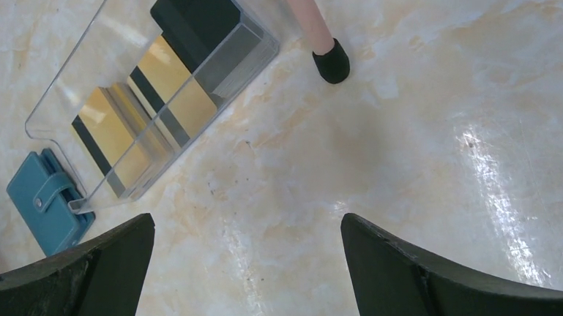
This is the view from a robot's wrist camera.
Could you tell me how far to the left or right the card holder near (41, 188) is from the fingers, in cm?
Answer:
Close to 21.9 cm left.
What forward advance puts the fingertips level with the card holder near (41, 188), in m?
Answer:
Something like 0.120 m.
